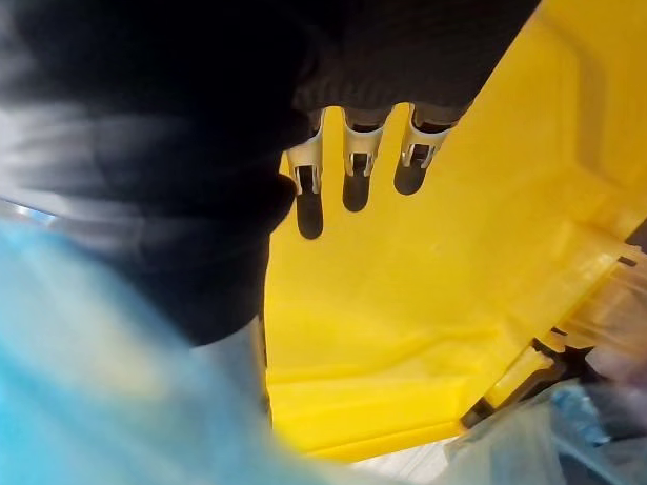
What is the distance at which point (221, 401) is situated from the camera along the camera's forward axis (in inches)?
2.82

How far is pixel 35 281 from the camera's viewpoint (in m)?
0.062

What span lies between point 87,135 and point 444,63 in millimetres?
68

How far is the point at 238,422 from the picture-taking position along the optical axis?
0.075 m

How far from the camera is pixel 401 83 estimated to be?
7.3cm

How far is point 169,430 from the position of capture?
0.244 feet

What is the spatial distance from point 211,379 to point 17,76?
6.0 centimetres

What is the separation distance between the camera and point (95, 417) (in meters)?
0.075

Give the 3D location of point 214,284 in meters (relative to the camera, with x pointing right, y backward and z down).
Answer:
(-0.021, -0.062, 0.008)

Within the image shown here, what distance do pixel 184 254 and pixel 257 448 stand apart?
5.8cm

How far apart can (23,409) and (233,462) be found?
5.4cm

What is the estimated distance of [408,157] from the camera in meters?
0.137

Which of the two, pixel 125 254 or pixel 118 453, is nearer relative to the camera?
pixel 125 254

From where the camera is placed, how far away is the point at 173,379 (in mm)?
68

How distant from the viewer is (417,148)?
0.129 meters

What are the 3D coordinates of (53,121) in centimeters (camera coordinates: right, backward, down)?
(-3.9, -4.5, -1.7)

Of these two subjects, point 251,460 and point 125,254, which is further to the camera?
point 251,460

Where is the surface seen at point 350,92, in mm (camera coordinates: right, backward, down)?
(6, -72, -33)

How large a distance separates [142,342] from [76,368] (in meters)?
0.026

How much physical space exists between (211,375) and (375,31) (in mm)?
76
